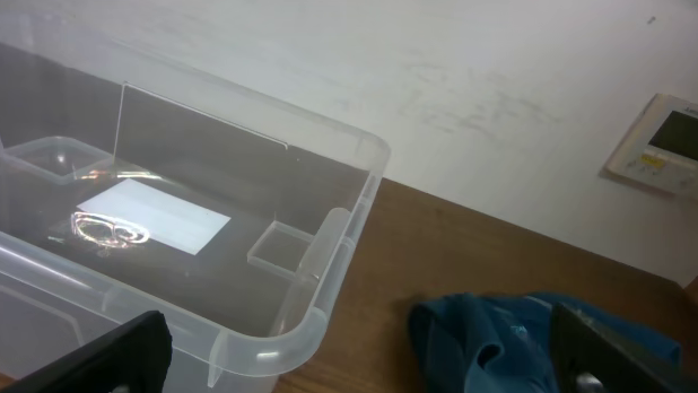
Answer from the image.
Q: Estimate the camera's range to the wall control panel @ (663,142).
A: 0.530 metres
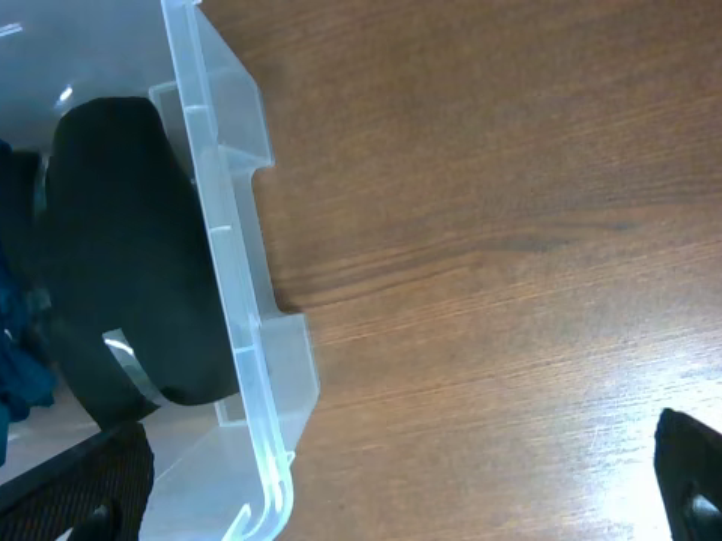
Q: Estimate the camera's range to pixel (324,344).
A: 0.339 metres
